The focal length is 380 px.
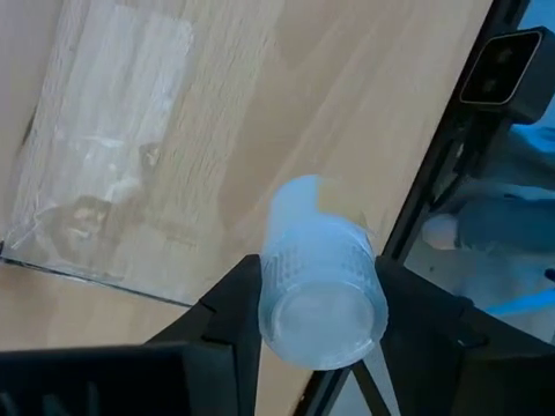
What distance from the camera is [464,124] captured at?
23.3 centimetres

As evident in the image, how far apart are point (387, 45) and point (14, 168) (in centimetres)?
22.9

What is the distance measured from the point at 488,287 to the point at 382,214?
4.196 ft

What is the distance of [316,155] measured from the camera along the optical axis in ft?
0.677

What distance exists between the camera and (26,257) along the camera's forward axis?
19.7 centimetres

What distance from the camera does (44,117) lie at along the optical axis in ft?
0.598

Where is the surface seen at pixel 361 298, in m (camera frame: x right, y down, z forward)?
(0.019, 0.021, 0.084)

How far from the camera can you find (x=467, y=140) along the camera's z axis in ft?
0.766

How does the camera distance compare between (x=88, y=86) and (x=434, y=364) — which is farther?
(x=88, y=86)

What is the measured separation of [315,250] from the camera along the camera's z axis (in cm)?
9.3

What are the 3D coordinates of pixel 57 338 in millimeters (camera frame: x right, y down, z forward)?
(-153, 90, 259)

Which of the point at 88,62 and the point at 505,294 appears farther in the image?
the point at 505,294

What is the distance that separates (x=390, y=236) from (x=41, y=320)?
239 mm

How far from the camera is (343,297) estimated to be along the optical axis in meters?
0.085

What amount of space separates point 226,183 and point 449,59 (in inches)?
5.52

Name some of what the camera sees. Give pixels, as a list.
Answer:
- clear shelf wall (98, 247)
- clear-grey bottle (317, 290)

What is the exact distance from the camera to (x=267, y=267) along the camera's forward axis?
0.319 ft

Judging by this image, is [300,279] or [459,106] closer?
[300,279]
